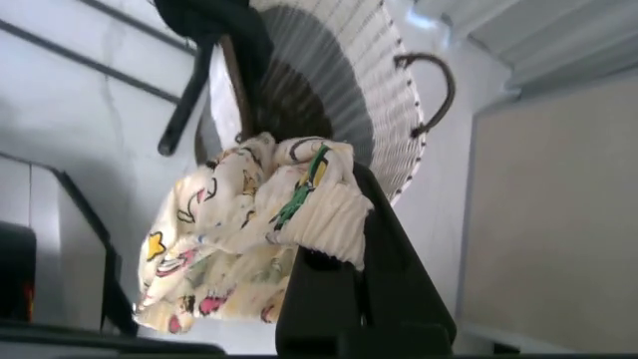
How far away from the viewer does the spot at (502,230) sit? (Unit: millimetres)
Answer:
1044
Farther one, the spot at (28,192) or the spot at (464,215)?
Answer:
spot at (464,215)
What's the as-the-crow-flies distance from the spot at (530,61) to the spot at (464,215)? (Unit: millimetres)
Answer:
727
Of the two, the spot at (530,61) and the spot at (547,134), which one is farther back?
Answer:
spot at (530,61)
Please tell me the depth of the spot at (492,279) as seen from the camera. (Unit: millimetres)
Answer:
1023
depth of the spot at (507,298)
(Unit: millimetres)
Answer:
967
